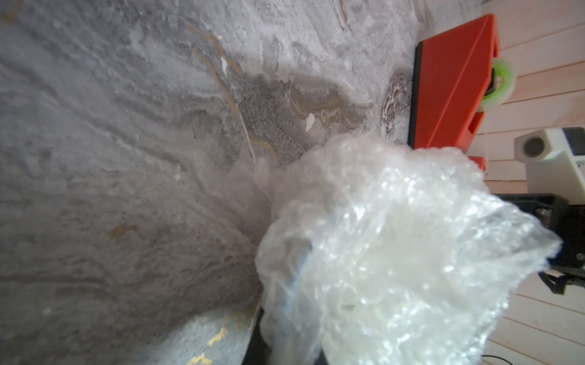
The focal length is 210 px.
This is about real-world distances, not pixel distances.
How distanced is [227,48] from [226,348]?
141mm

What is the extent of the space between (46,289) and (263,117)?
0.104 m

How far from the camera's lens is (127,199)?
0.076 m

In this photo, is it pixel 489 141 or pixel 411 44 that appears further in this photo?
pixel 489 141

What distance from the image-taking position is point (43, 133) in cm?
6.2

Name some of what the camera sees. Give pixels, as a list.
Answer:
- crinkled bubble wrap [395, 253]

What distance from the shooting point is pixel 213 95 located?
96mm

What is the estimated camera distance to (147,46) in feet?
0.258

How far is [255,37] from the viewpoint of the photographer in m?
0.110

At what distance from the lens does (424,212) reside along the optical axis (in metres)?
0.080

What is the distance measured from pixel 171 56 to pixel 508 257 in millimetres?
157

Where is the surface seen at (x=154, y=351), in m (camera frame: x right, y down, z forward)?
(-0.058, 0.066, 0.082)

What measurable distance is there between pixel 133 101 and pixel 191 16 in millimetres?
44

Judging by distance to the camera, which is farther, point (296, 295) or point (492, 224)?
point (492, 224)

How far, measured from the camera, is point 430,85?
0.790ft

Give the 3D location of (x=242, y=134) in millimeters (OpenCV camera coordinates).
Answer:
(-26, -23, 106)

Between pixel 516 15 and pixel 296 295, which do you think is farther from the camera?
pixel 516 15

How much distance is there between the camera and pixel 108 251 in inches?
2.85
